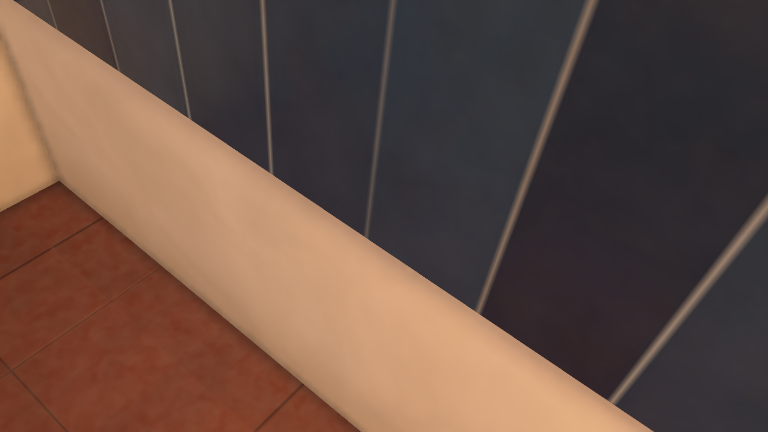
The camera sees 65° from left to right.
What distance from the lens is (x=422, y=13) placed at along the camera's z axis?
0.69 meters

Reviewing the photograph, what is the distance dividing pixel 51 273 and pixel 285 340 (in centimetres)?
80.0

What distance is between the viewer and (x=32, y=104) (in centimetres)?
183.3

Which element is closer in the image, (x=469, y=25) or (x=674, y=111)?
(x=674, y=111)

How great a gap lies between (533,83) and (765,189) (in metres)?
0.24

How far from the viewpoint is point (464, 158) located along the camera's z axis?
2.512 ft

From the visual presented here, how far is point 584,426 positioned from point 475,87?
598 mm

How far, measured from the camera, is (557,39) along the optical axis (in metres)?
0.60

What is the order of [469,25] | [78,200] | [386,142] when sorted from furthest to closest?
[78,200] > [386,142] > [469,25]

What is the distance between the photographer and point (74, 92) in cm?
157.1

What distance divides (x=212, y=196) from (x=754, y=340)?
1093mm

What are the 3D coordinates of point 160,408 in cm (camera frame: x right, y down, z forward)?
(-57.9, 49.8, 157.2)

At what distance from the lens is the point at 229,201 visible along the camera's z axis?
1343 millimetres

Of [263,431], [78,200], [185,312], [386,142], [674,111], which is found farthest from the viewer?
[78,200]

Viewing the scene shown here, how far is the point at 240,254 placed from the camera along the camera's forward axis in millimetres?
1460

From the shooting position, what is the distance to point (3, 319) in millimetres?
1704

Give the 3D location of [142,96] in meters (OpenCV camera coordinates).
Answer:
(-0.531, -0.263, 1.336)

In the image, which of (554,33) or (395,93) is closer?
(554,33)

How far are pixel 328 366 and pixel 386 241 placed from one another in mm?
626

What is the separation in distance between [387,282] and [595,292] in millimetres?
445

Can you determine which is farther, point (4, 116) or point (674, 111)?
point (4, 116)

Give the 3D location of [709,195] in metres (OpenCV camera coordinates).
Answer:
(0.314, -0.020, 0.587)

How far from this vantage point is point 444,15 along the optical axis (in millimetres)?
668
